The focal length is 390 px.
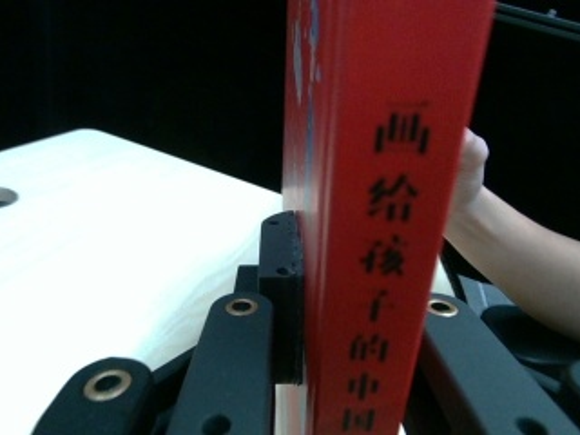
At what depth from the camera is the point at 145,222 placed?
17.54 inches

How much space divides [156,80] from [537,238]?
139.3 centimetres

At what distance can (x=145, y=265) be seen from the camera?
1.256ft

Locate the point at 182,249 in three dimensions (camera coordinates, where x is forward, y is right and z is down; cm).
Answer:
(42.0, -11.6, 3.4)

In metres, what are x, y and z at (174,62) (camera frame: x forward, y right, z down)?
(1.400, -0.414, -0.557)

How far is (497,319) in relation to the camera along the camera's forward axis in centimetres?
44.1

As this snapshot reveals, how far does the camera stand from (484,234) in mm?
386

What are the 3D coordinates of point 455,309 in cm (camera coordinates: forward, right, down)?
(7.5, 3.1, 1.7)

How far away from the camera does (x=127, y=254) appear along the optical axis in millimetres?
390

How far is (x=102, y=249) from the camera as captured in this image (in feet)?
1.272

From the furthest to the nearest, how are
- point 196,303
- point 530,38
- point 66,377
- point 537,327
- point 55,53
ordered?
1. point 55,53
2. point 530,38
3. point 537,327
4. point 196,303
5. point 66,377

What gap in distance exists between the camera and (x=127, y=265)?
37.6 centimetres

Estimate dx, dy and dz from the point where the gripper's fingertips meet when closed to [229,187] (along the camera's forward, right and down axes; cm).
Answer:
(46.1, -9.7, -5.1)

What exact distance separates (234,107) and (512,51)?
0.881 meters

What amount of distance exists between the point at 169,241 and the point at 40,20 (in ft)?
4.579

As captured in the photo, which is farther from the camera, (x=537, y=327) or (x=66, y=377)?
(x=537, y=327)

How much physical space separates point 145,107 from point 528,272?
144.6cm

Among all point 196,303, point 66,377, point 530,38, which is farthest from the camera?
point 530,38

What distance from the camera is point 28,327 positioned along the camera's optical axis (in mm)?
288

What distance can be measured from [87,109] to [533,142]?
1.610 metres

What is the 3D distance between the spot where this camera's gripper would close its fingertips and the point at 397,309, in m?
0.061

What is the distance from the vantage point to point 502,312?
0.455 m

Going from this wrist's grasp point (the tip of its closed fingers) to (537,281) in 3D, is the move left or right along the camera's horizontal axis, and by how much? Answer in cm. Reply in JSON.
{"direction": "right", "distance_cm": 23.9}

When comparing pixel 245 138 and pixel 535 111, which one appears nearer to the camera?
pixel 535 111

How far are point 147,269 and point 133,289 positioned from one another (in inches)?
1.21

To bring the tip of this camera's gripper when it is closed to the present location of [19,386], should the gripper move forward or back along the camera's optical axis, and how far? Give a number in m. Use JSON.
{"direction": "forward", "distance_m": 0.136}

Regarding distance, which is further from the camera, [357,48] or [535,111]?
[535,111]
